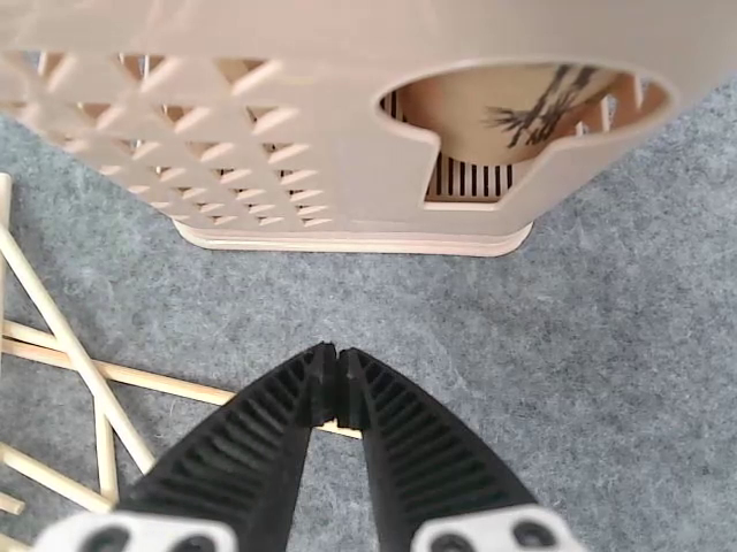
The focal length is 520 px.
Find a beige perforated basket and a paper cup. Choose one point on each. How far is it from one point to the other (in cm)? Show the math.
Beige perforated basket: at (247, 117), depth ≈ 9.9 cm
Paper cup: at (495, 115), depth ≈ 10.4 cm
Offset in the image plane ≈ 4.8 cm
Depth offset = 10.4 - 9.9 = 0.5 cm
Straight-line distance = √(offset in the image plane² + depth offset²) = √(4.8² + 0.5²) = 4.8 cm
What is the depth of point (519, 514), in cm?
7.7
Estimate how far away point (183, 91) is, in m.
0.090
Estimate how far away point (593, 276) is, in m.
0.204
